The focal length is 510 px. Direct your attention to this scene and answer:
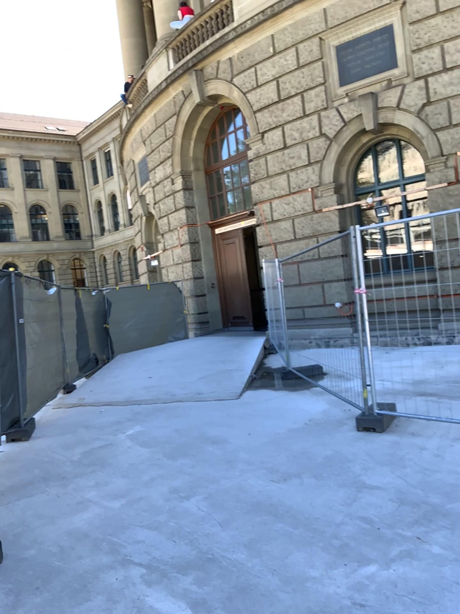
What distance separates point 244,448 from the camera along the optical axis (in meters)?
4.66

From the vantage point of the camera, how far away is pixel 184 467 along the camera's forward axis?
14.2 ft

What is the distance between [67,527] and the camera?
3.36 metres

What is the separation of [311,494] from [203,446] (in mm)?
1561

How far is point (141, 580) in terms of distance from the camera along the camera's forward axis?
104 inches

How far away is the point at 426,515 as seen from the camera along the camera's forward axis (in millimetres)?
3047

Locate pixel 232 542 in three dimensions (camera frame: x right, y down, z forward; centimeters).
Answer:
(1, 136, 294)

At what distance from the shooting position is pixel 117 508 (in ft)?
11.8

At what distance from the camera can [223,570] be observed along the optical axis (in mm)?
2648

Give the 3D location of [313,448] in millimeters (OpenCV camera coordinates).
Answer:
(723, 1247, 4469)

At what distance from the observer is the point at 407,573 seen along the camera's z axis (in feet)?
8.12

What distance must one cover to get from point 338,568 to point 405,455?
1.73 meters

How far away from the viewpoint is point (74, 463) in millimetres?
4699

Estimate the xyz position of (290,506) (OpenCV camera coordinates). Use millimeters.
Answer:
(386, 1313, 3357)
